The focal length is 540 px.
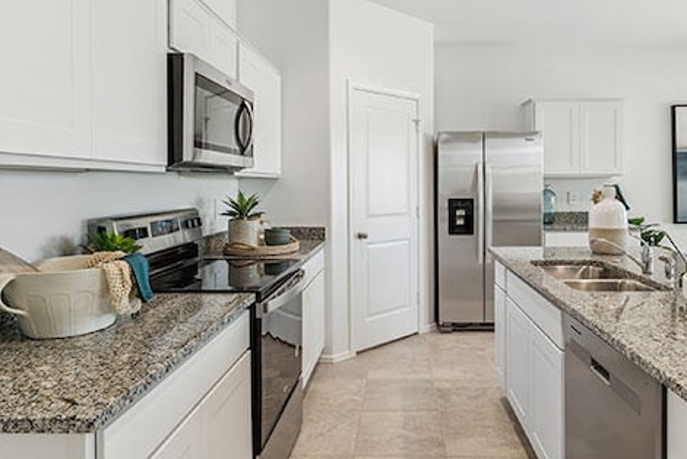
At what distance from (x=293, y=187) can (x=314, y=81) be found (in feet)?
2.55

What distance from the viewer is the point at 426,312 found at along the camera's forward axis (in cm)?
469

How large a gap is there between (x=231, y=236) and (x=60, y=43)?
175cm

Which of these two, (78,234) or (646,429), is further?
(78,234)

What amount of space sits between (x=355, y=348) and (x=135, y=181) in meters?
2.19

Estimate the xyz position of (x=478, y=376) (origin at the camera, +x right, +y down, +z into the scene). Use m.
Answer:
(0.90, 0.97, 3.59)

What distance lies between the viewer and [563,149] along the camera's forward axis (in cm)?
502

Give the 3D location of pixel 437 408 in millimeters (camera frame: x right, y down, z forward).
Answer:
(540, 1011, 3114)

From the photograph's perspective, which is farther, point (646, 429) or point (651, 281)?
point (651, 281)

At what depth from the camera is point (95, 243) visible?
2004mm

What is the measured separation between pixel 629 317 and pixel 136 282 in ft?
4.74

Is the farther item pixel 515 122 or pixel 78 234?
pixel 515 122

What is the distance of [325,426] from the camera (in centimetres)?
296

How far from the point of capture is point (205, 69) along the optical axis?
2236 millimetres

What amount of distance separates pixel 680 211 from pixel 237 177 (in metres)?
4.37

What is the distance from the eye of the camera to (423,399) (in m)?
3.25

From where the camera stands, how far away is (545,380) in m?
2.10

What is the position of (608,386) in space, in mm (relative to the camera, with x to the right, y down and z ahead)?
(734, 434, 1474)

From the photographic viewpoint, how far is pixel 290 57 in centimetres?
388

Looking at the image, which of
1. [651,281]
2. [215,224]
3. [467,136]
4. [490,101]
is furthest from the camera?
[490,101]

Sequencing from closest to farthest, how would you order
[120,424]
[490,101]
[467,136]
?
[120,424] < [467,136] < [490,101]

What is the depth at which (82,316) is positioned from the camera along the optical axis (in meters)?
1.49

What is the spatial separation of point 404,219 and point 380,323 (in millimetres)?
848
